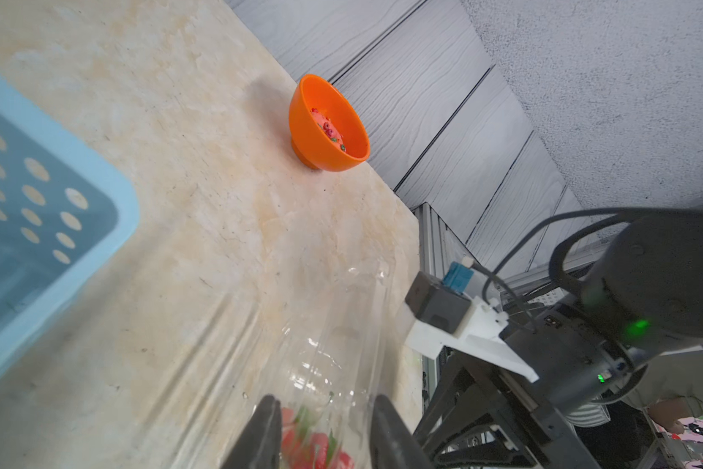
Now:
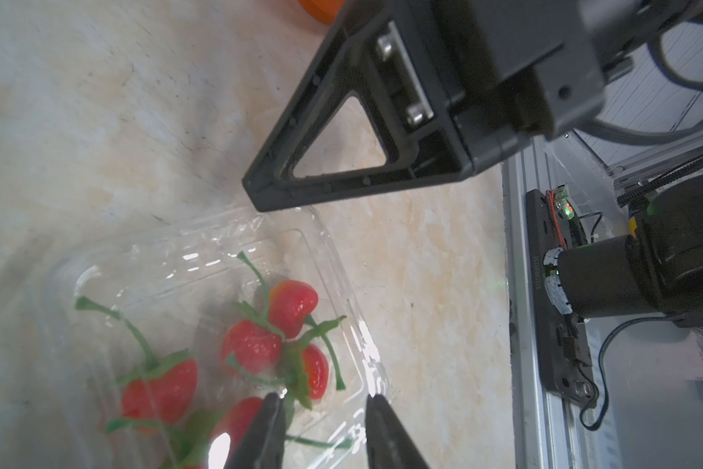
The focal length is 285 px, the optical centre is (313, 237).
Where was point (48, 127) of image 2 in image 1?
[151, 217]
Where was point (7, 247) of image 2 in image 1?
[125, 285]
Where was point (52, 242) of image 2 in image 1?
[147, 286]
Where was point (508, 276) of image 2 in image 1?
[418, 352]
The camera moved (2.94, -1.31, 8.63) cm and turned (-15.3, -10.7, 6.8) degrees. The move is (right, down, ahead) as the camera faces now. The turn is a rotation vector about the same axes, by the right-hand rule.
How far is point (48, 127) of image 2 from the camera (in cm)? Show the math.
Same point in image 1: (151, 217)
Lens distortion: small
Corrected for the turn = (151, 217) rotated by (15.3, 10.7, -6.8) degrees = (204, 158)
Disparity in x = 204 - 48 = 156 px
Pixels from centre = 204 - 313 = -109 px
Depth = (focal length · move right - pixels from centre · move ahead) / disparity = (285 · 2.94 - (-109) · 8.63) / 156 = (837.9 - (-940.67)) / 156 = 1778.57 / 156 = 11.4 cm
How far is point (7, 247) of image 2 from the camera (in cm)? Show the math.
Same point in image 1: (125, 285)
Lens distortion: small
Corrected for the turn = (125, 285) rotated by (15.3, 10.7, -6.8) degrees = (198, 224)
Disparity in x = 198 - 7 = 191 px
Pixels from centre = 198 - 313 = -115 px
Depth = (focal length · move right - pixels from centre · move ahead) / disparity = (285 · 2.94 - (-115) · 8.63) / 191 = (837.9 - (-992.45)) / 191 = 1830.35 / 191 = 9.6 cm
